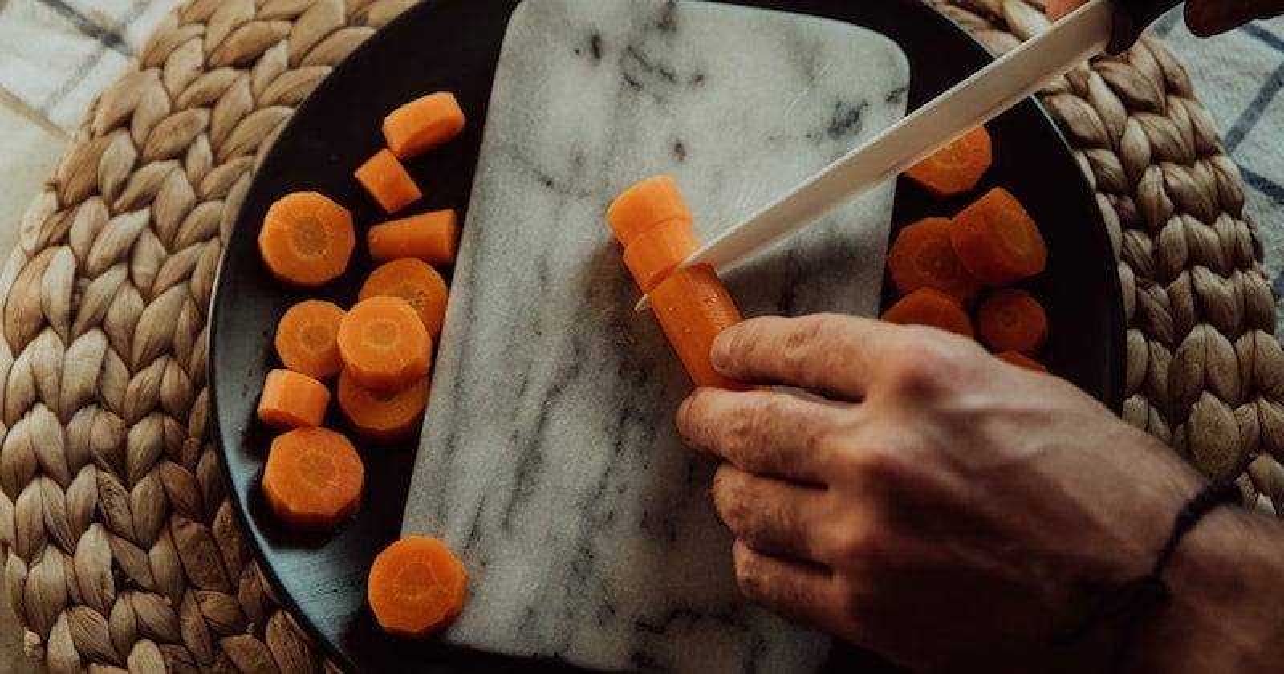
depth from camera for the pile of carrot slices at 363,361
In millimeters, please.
668
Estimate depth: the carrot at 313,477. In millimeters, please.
664
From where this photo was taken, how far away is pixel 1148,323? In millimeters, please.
728
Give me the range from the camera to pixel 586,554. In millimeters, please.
665
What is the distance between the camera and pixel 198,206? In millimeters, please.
731
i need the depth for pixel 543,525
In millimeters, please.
668
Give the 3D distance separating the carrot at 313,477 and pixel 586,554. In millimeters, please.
90
